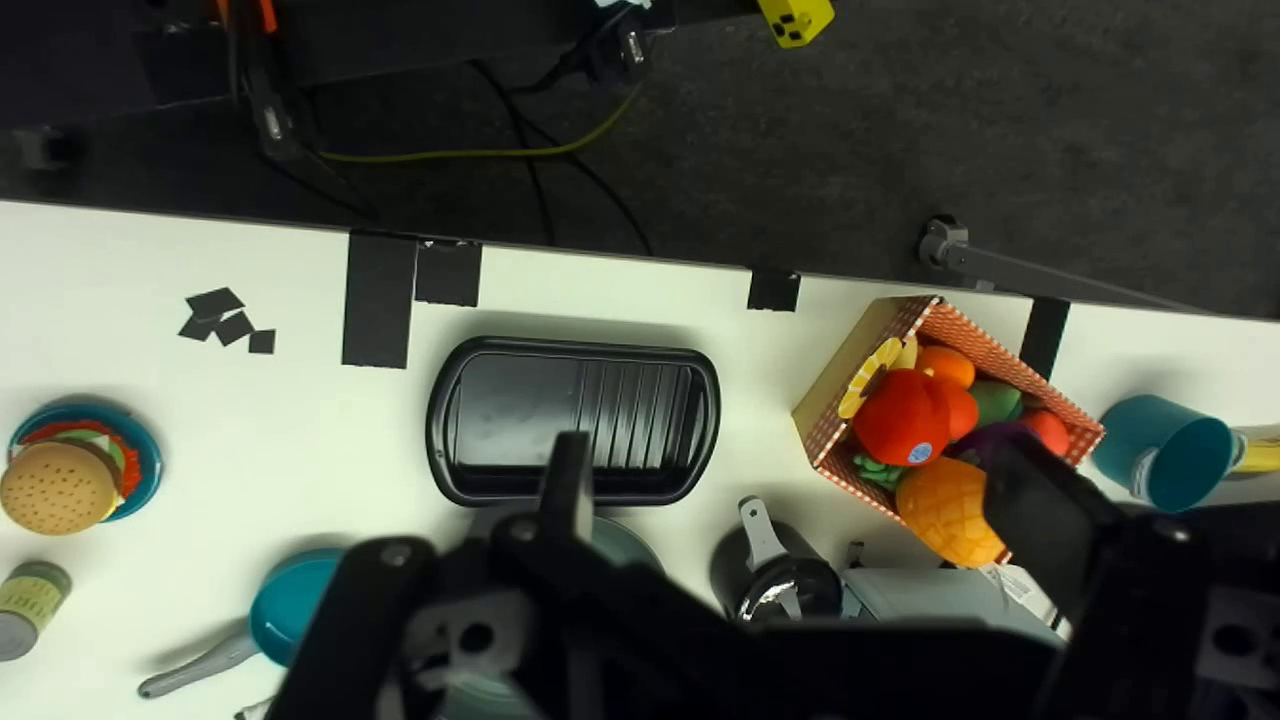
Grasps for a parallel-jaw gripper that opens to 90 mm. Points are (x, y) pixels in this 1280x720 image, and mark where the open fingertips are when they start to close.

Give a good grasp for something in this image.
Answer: [[582, 365], [586, 325]]

